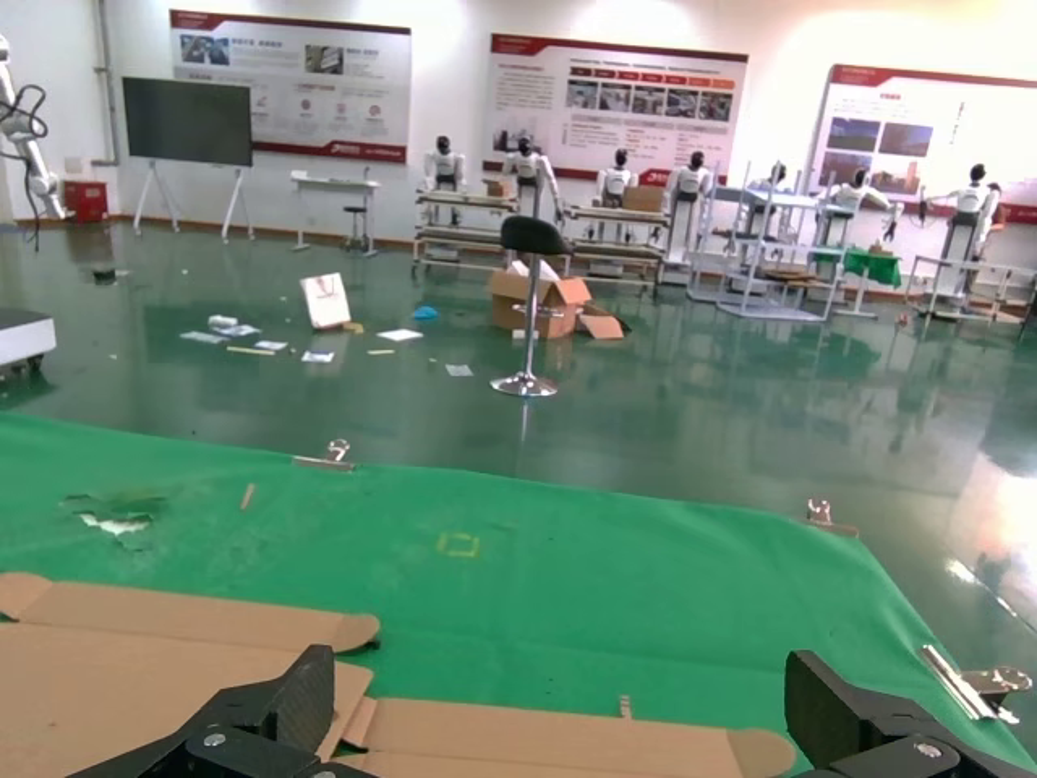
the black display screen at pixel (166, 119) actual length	107.6 cm
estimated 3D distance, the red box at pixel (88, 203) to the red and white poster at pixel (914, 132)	700.0 cm
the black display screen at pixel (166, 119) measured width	63.5 cm
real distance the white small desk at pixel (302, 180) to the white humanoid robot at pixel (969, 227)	554.6 cm
